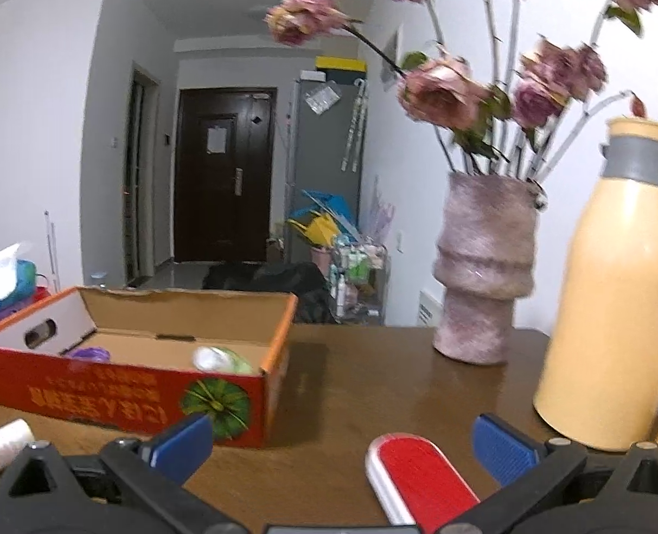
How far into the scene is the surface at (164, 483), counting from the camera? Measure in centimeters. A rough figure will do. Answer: About 7 centimeters
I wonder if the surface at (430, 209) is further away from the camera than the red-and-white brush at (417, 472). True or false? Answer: True
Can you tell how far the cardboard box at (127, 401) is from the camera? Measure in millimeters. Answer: About 293 millimeters
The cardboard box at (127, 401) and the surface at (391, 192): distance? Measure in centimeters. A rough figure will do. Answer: About 194 centimeters
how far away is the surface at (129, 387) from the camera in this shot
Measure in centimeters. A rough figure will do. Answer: About 29 centimeters
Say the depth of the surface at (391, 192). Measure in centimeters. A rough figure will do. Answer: About 210 centimeters
